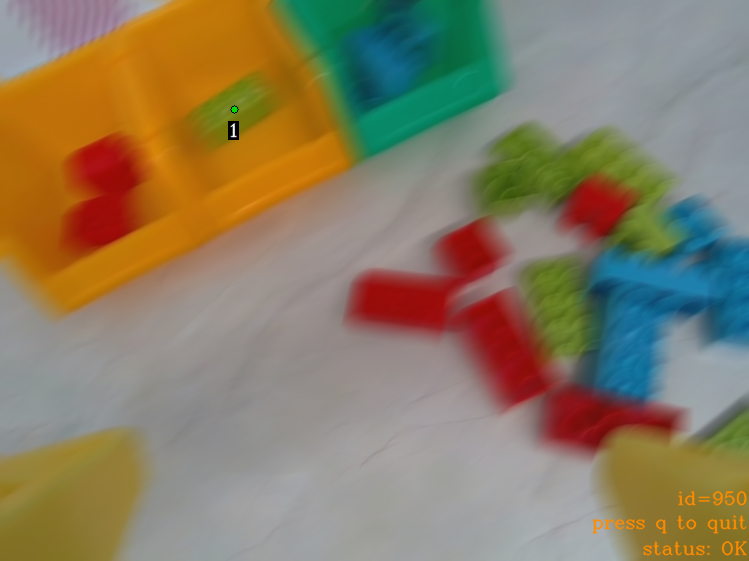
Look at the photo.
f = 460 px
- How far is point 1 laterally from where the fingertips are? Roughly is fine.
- 0.11 m to the left
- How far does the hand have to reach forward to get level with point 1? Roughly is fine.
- around 0.33 m
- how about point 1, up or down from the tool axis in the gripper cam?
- up
